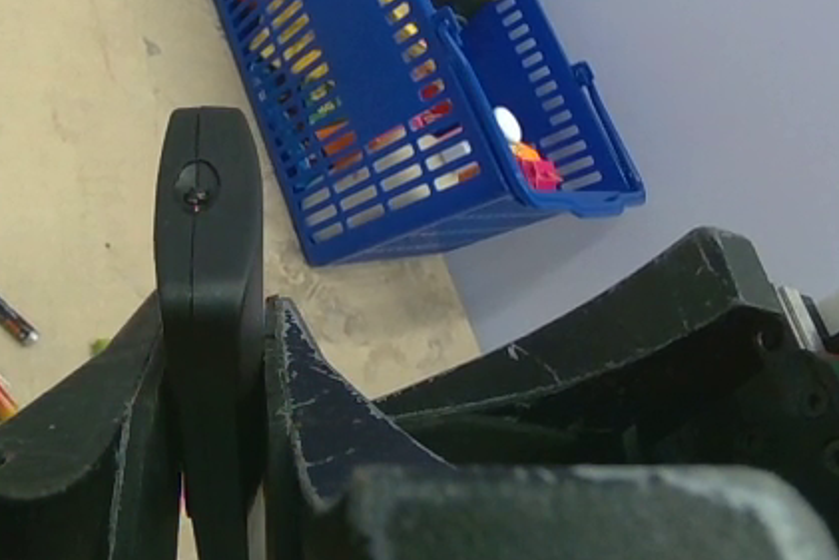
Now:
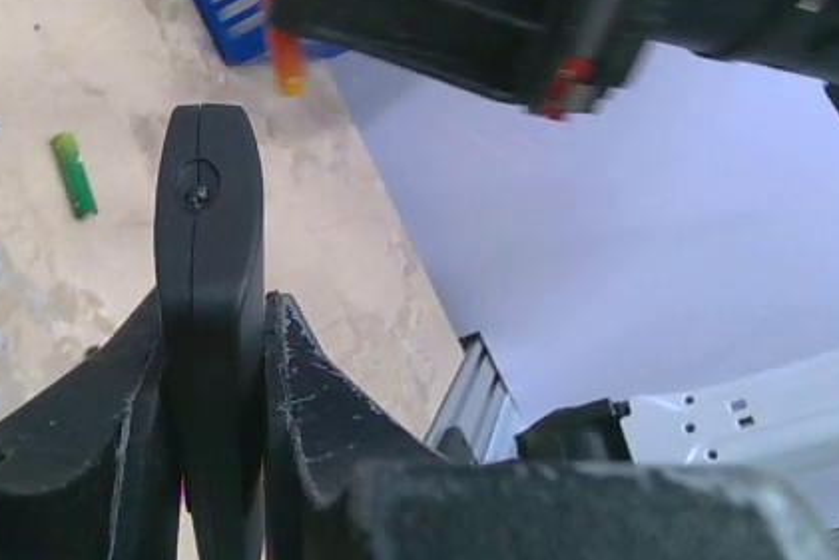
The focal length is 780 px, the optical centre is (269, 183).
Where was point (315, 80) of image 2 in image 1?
[424, 274]
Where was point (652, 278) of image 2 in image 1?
hidden
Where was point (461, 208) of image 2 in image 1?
hidden
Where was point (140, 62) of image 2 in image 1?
hidden
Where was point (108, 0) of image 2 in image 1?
hidden
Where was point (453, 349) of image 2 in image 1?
out of view
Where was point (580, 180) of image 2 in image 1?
hidden
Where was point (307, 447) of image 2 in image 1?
on the gripper
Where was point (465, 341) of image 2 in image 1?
out of view
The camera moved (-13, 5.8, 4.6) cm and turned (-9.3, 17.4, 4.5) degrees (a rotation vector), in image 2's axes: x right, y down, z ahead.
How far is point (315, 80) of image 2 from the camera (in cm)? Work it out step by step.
Match in image 1: (424, 274)
Lens distortion: small
Without the rotation = (424, 274) rotated by (9.3, -17.4, -4.5) degrees = (186, 143)
Parallax in x = 186 - 315 = -129 px
Pixels from centre = 186 - 269 = -83 px
Depth = (focal length * move right - pixels from centre * move ahead) / parallax = (780 * (-13) - (-83) * 4.6) / (-129) = (-10140 - (-381.8)) / (-129) = -9758.2 / (-129) = 75.6 cm
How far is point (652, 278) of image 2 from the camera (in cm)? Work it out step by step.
Match in image 1: hidden, so can't triangulate
Depth by eye: about 74.5 cm
